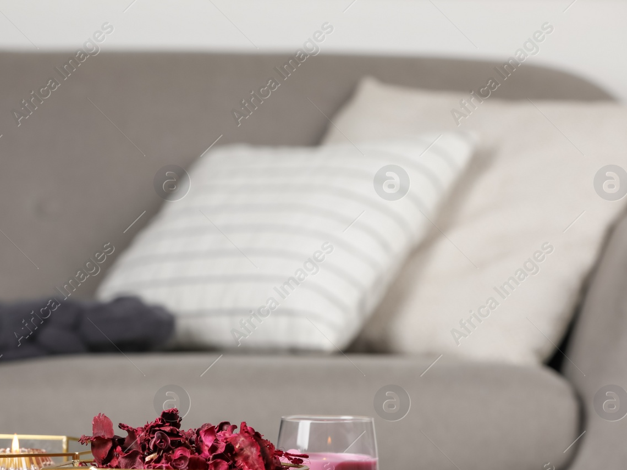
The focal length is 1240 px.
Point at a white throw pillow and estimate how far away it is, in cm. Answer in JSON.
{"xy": [287, 241], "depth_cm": 185.2}
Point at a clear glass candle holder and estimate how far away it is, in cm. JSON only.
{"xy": [333, 464], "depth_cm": 108.1}
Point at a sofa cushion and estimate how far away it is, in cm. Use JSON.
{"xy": [262, 390], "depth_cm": 156.3}
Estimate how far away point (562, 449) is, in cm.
156.4
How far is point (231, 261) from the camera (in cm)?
186.6
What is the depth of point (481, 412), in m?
1.543
